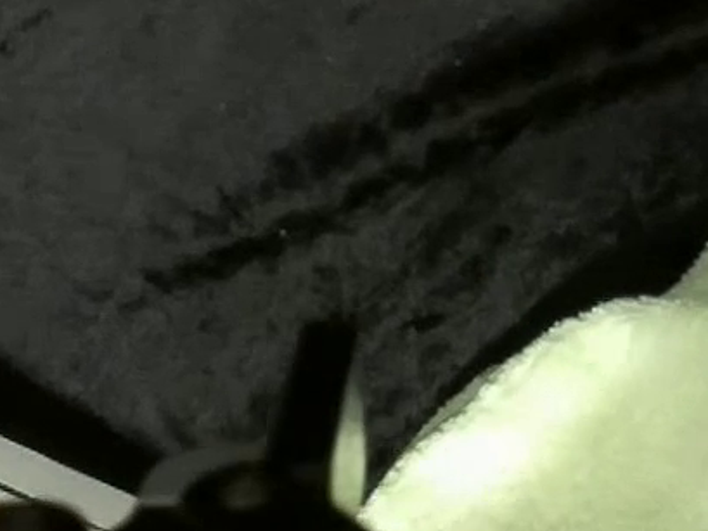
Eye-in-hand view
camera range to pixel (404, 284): 294 mm
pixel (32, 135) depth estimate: 293 mm
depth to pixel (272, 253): 296 mm
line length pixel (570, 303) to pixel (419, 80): 63 mm
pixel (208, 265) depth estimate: 300 mm
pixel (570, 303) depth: 290 mm
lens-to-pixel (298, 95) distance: 278 mm
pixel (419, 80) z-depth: 272 mm
